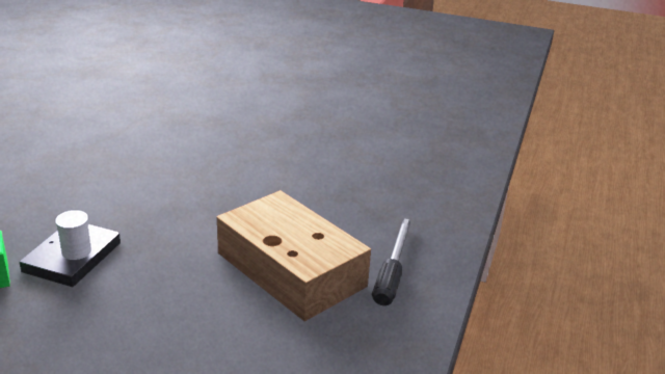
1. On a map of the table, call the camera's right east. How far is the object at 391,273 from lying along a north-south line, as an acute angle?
About 13°
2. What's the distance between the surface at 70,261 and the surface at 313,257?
About 22.5cm
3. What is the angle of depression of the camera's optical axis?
About 31°
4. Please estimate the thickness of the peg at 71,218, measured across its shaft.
About 2.7cm
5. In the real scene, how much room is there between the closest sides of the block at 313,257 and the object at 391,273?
About 0.7cm
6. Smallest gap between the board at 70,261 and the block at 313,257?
About 9.7cm
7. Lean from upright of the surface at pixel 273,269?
About 0°
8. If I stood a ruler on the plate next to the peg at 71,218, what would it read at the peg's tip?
About 3.6cm
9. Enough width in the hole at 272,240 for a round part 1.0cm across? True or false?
True
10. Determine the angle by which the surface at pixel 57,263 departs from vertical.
About 90°
